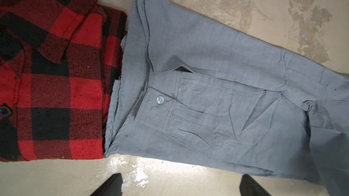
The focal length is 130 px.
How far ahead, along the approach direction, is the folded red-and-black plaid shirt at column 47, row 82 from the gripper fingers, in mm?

About 97 millimeters

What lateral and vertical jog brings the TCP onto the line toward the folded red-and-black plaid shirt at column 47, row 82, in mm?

157 millimeters to the left, 37 millimeters up

